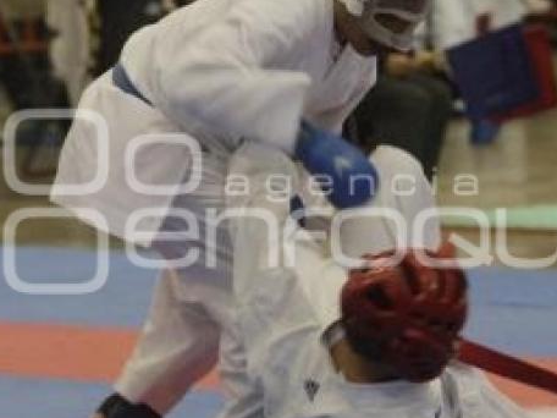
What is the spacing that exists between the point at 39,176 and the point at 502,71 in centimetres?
393

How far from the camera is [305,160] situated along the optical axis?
7.63 metres

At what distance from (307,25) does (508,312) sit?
4279 millimetres

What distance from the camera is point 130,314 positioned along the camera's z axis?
12114 millimetres

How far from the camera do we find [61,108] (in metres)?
18.6

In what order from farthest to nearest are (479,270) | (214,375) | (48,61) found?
(48,61) > (479,270) > (214,375)

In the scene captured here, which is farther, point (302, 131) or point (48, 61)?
point (48, 61)

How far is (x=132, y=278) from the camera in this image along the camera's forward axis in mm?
13278

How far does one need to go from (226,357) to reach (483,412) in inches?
28.1

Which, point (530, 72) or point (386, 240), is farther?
point (530, 72)

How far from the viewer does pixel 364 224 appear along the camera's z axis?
308 inches

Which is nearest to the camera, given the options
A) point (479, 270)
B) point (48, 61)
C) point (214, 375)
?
point (214, 375)

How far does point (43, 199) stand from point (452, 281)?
9.25 metres

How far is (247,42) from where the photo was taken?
25.2 ft

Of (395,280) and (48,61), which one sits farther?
(48,61)

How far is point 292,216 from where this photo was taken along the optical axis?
25.9 ft

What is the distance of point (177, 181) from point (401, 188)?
0.62 m

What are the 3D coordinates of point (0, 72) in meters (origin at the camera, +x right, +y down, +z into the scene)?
(-1.84, -0.90, 19.70)

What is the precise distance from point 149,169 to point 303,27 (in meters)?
0.63

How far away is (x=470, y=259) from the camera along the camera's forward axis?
13.6 metres

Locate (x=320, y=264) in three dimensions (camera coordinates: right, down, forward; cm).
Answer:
(11, 15, 785)

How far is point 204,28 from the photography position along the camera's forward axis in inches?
307

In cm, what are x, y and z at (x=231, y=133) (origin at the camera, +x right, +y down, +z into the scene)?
(-12, -20, 775)
